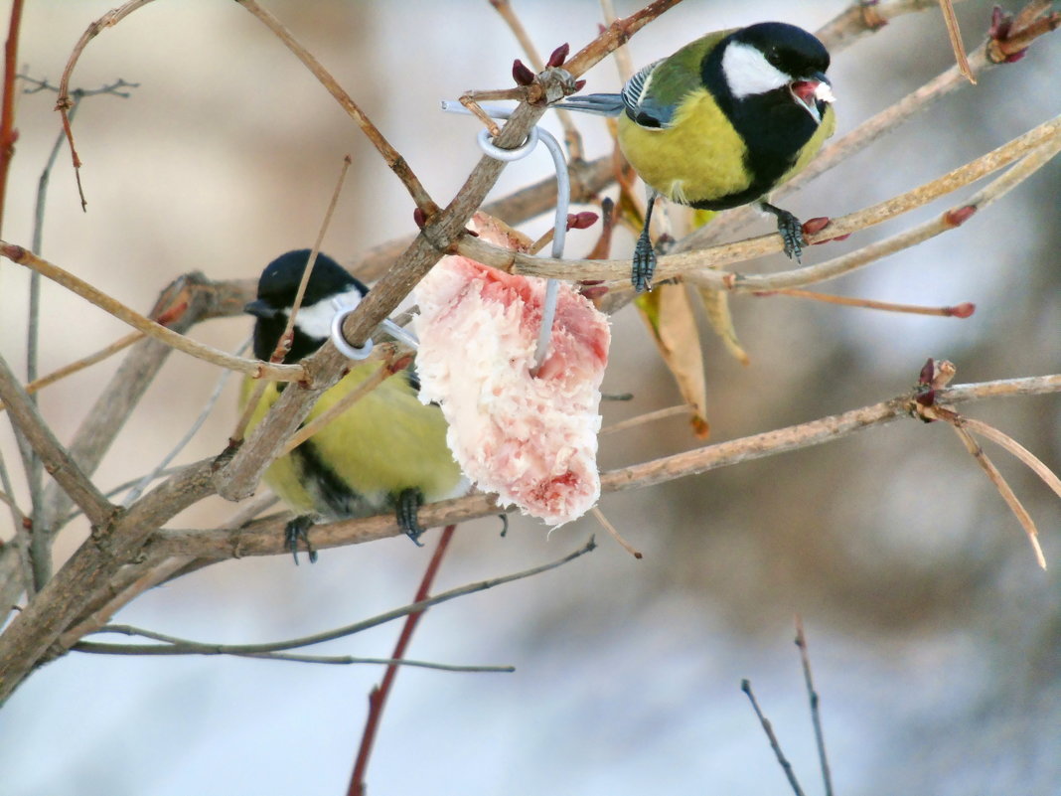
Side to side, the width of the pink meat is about 5.1 cm.
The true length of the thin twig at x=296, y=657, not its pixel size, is 15.4 cm.
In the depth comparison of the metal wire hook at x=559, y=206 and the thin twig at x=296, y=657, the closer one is the metal wire hook.
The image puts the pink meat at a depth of 44.2 cm.
